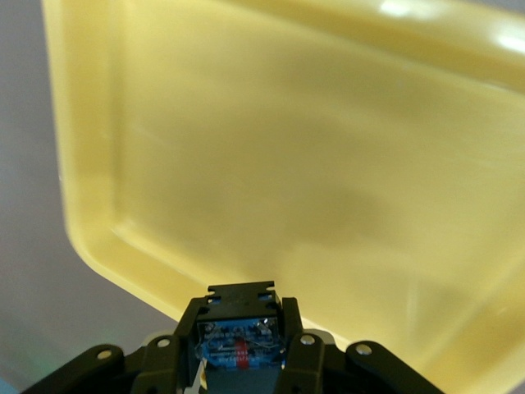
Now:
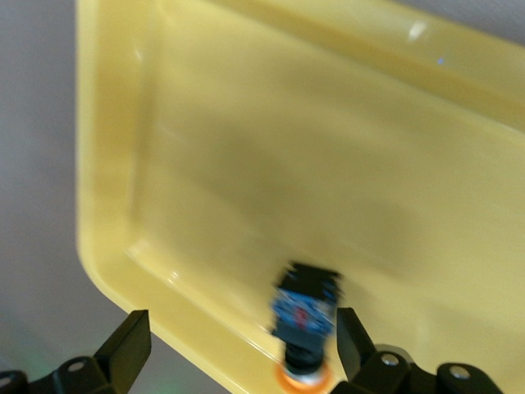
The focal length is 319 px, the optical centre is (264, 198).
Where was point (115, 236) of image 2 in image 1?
[102, 220]
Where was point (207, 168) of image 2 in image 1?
[176, 144]
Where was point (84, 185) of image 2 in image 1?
[69, 172]
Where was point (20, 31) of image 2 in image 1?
out of view
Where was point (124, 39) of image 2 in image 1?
[90, 35]
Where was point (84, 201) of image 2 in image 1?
[70, 187]
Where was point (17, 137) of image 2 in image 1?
[4, 140]
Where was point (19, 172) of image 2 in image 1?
[8, 174]
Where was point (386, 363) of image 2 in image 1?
on the gripper
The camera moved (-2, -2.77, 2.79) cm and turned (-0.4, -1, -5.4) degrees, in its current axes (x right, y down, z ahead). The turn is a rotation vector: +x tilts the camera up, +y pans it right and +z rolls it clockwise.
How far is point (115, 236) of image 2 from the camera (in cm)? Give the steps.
Match in image 1: (102, 220)
Lens distortion: small
With the camera's turn undone = (102, 220) rotated by (0.4, 1, 5.4) degrees = (108, 203)
Shift in y = 203 - 236 = -33 px
Pixels from centre = 203 - 198 = 5 px
Depth = (focal length × move down - pixels from centre × move ahead) / shift = (319 × (-2.77) - 5 × 2.79) / (-33) = (-883.63 - 13.95) / (-33) = -897.58 / (-33) = 27.2 cm
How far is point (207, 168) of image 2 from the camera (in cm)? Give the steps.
Match in image 1: (176, 144)
Lens distortion: small
With the camera's turn undone = (176, 144) rotated by (0.4, 1, 5.4) degrees = (187, 134)
Shift in y = 134 - 168 = -34 px
Pixels from centre = 134 - 198 = -64 px
Depth = (focal length × move down - pixels from centre × move ahead) / shift = (319 × (-2.77) - (-64) × 2.79) / (-34) = (-883.63 - (-178.56)) / (-34) = -705.07 / (-34) = 20.7 cm
